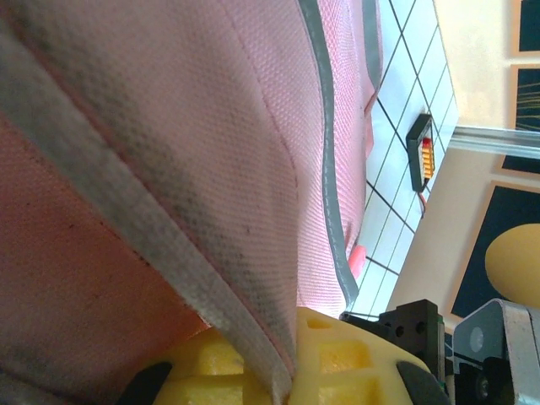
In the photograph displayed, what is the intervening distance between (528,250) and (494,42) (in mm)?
425

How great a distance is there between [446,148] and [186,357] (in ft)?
2.75

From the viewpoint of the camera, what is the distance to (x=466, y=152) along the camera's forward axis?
0.81 m

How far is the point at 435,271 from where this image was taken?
759 millimetres

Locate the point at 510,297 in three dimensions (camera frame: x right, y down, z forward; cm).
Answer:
(49.5, 19.1, 67.7)

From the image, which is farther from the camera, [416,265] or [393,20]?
[416,265]

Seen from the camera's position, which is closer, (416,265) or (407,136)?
(407,136)

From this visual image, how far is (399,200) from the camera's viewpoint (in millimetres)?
623

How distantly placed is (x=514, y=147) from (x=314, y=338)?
884 mm

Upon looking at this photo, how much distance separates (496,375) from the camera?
126 millimetres

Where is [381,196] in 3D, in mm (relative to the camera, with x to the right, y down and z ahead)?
(189, -14, 554)

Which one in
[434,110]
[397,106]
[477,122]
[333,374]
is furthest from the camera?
[477,122]

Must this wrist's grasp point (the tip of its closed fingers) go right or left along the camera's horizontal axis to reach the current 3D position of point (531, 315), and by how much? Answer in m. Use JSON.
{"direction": "right", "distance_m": 0.097}

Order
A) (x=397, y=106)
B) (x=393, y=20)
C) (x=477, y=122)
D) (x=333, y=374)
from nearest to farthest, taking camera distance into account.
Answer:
(x=333, y=374) < (x=393, y=20) < (x=397, y=106) < (x=477, y=122)

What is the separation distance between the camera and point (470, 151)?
80.7cm

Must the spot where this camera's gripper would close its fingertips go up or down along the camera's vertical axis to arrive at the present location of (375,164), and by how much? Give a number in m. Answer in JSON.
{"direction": "up", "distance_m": 0.094}

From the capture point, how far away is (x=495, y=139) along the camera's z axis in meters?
0.77

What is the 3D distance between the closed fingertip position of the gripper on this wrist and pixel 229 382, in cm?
3.6

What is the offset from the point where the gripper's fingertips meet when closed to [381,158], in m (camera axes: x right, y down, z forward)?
(0.175, -0.106, 0.425)

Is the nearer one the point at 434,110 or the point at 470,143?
the point at 434,110

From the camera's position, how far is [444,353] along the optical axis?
17.5 cm

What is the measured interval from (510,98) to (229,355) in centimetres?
79.2

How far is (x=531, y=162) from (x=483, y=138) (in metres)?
0.11

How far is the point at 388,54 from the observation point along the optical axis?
1.477ft

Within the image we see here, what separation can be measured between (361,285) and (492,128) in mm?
508

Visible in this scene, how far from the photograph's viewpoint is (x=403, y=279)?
78.6 centimetres

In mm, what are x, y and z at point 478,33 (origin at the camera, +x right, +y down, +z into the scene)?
(341, -278, 536)
